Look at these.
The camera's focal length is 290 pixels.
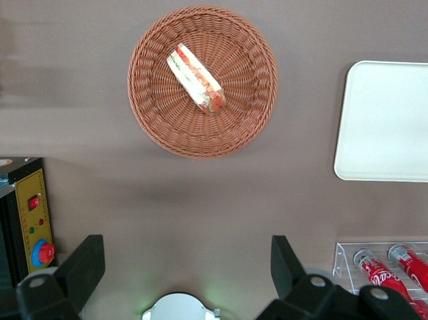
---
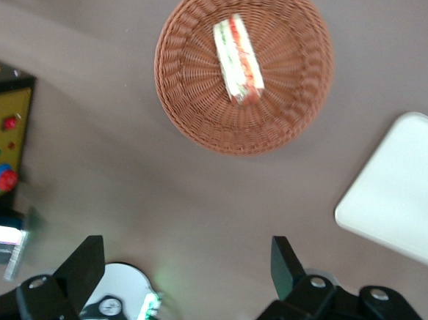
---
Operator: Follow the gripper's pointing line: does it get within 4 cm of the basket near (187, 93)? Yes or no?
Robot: No.
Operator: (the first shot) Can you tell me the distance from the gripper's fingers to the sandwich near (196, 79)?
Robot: 38.8 cm.
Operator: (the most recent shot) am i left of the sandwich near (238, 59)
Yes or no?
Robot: Yes.
